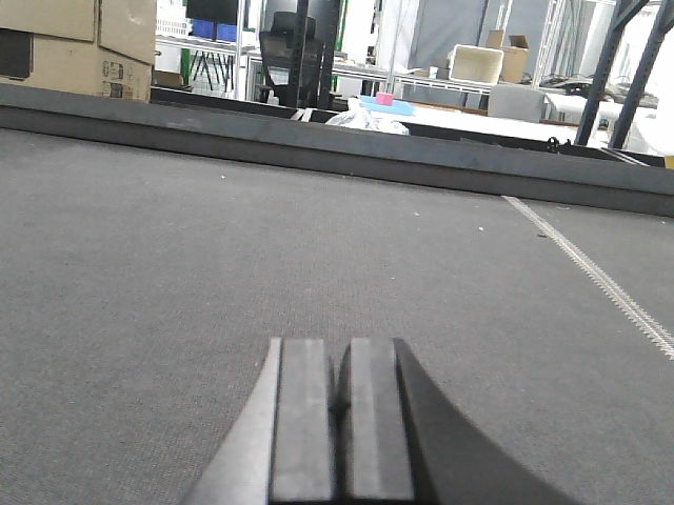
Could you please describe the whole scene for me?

A wide, dark grey surface fills most of the view, with a pale line running along its right side and the gripper at the bottom edge. Beyond a raised dark border, there is a cluttered workspace with cardboard boxes at the left, a dark mesh-backed chair, dark upright posts and various items on tables.

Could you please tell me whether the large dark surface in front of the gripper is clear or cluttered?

The dark surface directly in front of the gripper is clear.

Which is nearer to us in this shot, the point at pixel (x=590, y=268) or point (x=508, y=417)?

point (x=508, y=417)

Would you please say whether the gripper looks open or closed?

Closed, or very nearly so.

